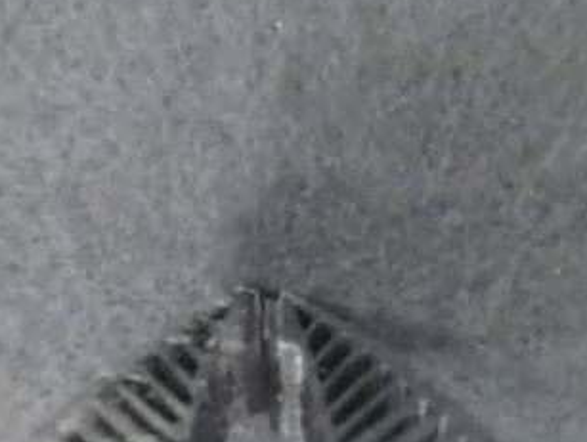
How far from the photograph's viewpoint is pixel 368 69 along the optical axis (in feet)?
0.350

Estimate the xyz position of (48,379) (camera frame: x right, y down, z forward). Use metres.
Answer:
(-0.034, 0.022, 0.124)

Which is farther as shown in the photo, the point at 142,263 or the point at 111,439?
the point at 142,263

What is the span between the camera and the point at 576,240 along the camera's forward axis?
0.364 feet

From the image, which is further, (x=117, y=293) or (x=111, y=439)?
(x=117, y=293)

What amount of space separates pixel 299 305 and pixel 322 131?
0.076 feet

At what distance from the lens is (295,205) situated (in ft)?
0.370

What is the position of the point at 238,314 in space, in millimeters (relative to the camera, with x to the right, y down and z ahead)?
(-7, 12, 111)

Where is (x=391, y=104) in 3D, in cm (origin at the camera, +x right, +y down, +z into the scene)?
(1.2, -1.5, 10.8)

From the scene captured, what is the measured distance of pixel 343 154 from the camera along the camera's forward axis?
0.110 meters

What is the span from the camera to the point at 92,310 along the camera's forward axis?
0.120 m

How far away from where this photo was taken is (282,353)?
111 millimetres

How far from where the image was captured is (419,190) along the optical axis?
0.364ft

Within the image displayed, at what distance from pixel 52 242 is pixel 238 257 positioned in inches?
0.98

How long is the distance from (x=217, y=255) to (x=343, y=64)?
3.0 centimetres

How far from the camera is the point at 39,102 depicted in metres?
0.111

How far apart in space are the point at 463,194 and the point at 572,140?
0.049 feet

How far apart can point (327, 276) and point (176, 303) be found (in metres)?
0.021

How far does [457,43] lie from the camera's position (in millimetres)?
105

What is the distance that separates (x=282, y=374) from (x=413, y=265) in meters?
0.022
